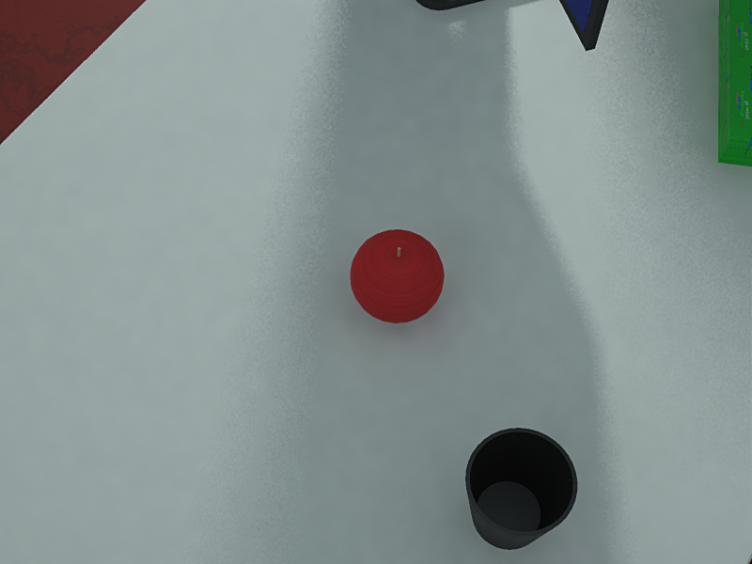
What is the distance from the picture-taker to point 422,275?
874 millimetres

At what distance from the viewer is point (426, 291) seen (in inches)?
34.58

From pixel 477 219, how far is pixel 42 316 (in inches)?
14.32

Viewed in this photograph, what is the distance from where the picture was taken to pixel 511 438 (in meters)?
0.81

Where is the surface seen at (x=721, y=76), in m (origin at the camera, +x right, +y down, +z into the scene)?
(0.309, -0.184, 1.032)

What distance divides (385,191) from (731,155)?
0.30 m

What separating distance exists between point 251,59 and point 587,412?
437 millimetres

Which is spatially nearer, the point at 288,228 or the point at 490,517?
the point at 490,517

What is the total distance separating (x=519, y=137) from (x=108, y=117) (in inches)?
14.20

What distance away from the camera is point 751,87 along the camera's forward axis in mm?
993

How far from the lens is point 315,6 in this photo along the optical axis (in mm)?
1075

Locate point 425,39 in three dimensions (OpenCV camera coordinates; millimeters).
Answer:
(45, -223, 1059)

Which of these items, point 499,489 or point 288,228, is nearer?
point 499,489

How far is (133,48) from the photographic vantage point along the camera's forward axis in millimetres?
1048

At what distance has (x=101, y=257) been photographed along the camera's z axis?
948mm

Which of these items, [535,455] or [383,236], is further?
[383,236]

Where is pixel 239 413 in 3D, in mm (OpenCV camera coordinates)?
(-105, 101, 886)

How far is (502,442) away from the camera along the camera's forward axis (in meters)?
0.81

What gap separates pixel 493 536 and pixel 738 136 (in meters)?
0.41

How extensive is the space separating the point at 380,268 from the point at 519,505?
204 millimetres

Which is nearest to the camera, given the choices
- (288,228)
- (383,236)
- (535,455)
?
(535,455)

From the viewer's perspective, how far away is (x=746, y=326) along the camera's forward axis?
928 mm

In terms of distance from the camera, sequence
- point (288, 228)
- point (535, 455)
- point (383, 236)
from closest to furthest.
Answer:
1. point (535, 455)
2. point (383, 236)
3. point (288, 228)
